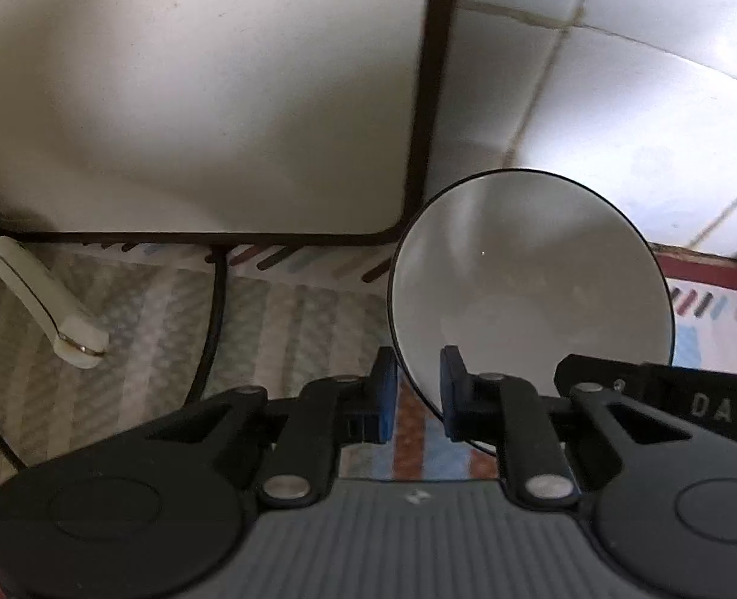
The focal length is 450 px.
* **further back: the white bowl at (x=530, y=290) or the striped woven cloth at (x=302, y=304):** the striped woven cloth
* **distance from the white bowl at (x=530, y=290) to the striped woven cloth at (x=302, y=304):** 4.5 inches
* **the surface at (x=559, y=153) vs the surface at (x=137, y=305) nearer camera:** the surface at (x=559, y=153)
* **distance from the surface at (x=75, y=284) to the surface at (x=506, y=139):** 9.8 inches
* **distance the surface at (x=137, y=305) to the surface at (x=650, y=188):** 11.2 inches
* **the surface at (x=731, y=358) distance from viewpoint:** 8.6 inches
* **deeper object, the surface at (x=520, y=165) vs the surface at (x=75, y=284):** the surface at (x=75, y=284)
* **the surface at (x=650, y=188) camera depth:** 7.7 inches
